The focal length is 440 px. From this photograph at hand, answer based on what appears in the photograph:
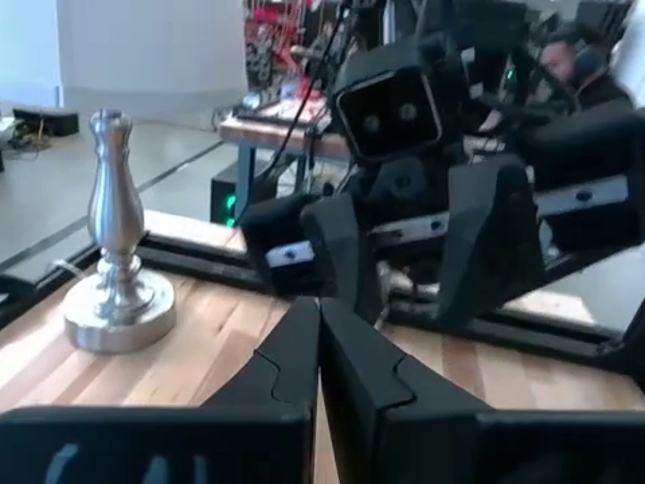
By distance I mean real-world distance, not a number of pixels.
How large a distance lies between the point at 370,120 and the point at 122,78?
0.614 feet

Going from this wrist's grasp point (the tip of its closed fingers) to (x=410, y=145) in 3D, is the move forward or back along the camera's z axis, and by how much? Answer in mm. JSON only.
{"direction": "forward", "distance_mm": 101}

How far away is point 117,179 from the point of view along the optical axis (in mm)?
423

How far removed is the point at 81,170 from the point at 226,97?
11.295 feet

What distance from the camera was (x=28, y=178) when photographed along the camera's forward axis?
2953mm

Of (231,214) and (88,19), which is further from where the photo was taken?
(231,214)

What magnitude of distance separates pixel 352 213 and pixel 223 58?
221 millimetres

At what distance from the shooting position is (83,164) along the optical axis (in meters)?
3.35

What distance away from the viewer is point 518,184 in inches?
7.14

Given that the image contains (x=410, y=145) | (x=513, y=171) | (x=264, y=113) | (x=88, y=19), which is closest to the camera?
(x=513, y=171)

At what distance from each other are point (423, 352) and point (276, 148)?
115.7cm

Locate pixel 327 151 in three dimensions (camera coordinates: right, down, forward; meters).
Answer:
(0.013, -0.310, 1.499)

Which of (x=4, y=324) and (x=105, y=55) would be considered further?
(x=4, y=324)

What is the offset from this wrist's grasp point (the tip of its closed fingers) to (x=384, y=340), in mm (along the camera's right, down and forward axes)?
(11, -2, -28)

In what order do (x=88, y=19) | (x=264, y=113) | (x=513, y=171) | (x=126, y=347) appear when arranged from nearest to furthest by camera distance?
(x=513, y=171) → (x=88, y=19) → (x=126, y=347) → (x=264, y=113)

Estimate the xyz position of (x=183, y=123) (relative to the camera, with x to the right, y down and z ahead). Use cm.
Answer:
(-160.7, -137.2, 490.1)

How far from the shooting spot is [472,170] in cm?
18.6

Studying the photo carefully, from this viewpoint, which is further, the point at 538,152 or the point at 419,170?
the point at 419,170

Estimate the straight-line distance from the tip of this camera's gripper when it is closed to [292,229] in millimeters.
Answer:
129

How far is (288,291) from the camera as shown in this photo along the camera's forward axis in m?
0.26

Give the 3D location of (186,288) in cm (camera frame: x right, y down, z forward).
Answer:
(-19.0, 6.4, 59.1)

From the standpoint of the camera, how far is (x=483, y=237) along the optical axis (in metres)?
0.17

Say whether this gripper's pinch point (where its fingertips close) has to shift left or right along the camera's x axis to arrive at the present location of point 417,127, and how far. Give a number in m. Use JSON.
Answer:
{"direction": "right", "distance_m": 0.043}

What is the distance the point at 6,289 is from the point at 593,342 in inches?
28.91

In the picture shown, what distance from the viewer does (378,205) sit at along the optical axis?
0.23 meters

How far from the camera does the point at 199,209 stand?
9.392 feet

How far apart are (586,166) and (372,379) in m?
0.16
